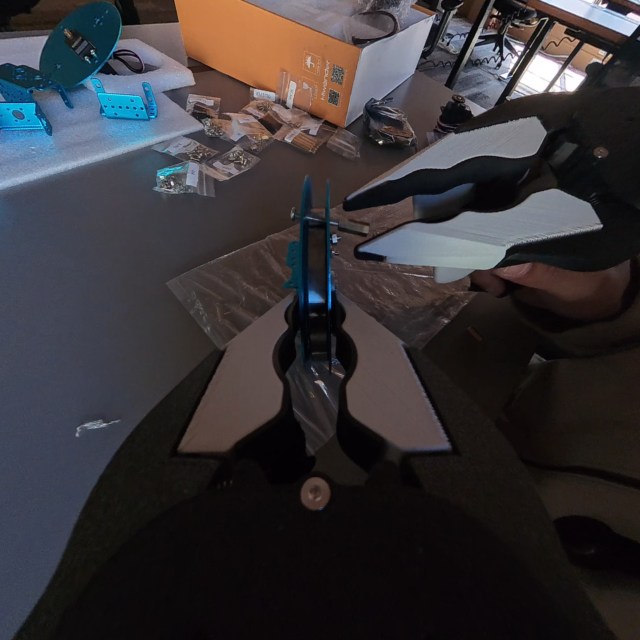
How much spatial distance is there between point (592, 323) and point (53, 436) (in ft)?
1.183

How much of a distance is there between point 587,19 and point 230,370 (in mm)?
2455

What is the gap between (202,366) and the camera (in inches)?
3.39

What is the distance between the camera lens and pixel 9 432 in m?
0.157

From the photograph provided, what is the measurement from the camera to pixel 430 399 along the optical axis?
76mm

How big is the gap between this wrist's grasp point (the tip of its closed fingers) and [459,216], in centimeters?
7.7

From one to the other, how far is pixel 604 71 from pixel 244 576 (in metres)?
2.390

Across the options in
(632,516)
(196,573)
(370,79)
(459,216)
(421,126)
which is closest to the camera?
(196,573)

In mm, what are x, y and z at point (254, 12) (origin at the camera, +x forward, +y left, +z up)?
(337, 82, 386)

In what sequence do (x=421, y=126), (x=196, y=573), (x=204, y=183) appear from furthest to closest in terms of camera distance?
(x=421, y=126)
(x=204, y=183)
(x=196, y=573)

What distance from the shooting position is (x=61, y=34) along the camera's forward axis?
32.4 centimetres

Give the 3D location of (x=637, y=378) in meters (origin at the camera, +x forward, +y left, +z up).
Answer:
(0.193, -0.228, -0.042)

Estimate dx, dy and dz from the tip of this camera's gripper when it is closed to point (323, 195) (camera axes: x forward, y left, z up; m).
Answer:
(0.159, -0.004, 0.130)

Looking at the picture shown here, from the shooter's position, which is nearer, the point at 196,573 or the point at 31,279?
the point at 196,573

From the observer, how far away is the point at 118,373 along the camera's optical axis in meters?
0.183

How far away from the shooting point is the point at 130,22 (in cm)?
104.2

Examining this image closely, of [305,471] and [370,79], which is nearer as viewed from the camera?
[305,471]

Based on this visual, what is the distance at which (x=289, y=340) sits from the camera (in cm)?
10.2

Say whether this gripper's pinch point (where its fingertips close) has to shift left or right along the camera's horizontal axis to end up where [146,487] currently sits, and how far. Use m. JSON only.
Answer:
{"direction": "left", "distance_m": 0.036}

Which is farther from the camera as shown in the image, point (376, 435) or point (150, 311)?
point (150, 311)

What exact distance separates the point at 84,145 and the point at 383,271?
0.336m

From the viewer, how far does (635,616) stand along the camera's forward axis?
0.123 m

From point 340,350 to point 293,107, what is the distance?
431 mm

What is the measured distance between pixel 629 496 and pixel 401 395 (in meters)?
0.199

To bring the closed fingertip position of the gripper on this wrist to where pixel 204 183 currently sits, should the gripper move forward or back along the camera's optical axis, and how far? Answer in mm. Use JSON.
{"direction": "forward", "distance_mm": 132}

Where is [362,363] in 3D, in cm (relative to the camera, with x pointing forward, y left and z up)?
(8.8, -1.4, -1.4)

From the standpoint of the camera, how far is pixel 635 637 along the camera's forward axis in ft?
0.388
